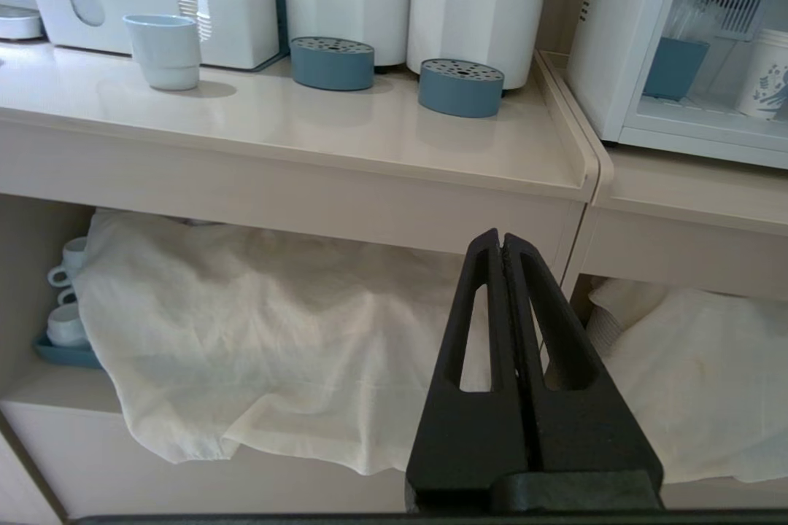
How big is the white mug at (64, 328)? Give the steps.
True size ≈ 7.0 cm
Edge pixels: (58, 307), (69, 346)
Size in pixels = √((69 - 58)² + (346 - 307)²) = 41 px
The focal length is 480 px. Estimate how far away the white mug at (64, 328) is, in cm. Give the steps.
Distance from the camera = focal length × true size / size in pixels = 480 × 7.0 / 41 = 82.0 cm
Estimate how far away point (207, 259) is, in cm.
79.7
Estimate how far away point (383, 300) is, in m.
0.749
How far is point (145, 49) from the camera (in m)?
0.545
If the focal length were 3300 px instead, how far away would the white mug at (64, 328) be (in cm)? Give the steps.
Distance from the camera = focal length × true size / size in pixels = 3300 × 7.0 / 41 = 563.4 cm
